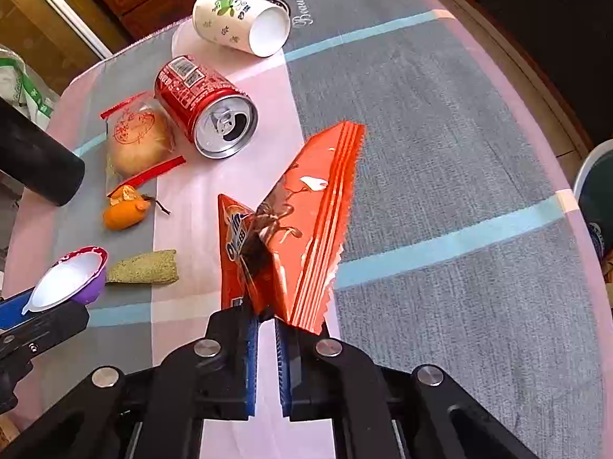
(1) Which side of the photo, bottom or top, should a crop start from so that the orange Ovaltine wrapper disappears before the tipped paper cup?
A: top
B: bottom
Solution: B: bottom
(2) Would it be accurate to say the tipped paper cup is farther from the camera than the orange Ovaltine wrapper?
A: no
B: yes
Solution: B: yes
